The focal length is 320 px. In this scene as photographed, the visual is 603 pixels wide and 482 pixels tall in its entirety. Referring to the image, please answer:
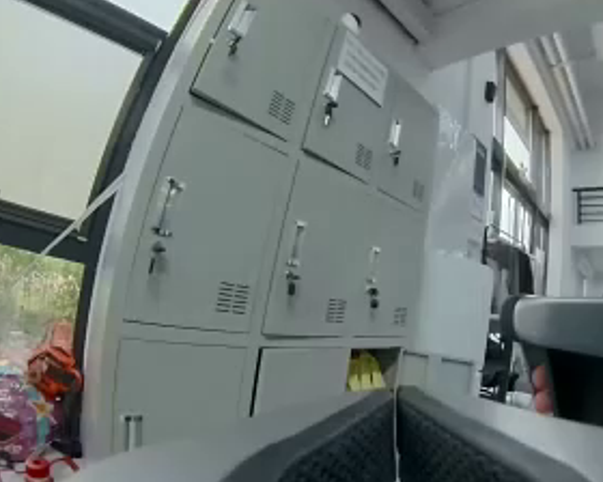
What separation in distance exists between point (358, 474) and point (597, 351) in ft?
0.394

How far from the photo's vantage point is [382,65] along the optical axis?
989 millimetres

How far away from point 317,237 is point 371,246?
210mm

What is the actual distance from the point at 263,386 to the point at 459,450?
2.445ft

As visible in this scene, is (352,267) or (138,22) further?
(138,22)

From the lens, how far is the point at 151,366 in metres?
0.610

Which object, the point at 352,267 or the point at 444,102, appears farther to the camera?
the point at 444,102

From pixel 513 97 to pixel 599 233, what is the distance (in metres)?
3.876

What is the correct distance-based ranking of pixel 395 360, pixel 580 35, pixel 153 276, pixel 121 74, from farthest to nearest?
pixel 580 35
pixel 121 74
pixel 395 360
pixel 153 276

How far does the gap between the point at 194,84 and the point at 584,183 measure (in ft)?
25.104

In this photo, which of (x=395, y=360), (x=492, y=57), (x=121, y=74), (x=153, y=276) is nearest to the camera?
(x=153, y=276)

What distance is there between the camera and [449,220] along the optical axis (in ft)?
4.529

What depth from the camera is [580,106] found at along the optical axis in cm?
435.4

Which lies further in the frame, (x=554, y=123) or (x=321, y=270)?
(x=554, y=123)

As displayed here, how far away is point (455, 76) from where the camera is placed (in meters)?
2.208

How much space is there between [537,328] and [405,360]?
1050 mm

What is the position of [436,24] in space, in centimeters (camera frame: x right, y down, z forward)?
(81.0, -146.0, 178.9)

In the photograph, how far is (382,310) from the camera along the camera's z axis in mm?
994

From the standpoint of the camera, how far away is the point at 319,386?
84.4 cm

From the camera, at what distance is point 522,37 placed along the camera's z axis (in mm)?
1417

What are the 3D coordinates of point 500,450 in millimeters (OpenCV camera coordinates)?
(44, 52, 59)

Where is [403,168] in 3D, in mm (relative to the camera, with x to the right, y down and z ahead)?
(342, -252, 1061)

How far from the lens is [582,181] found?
5.166 metres
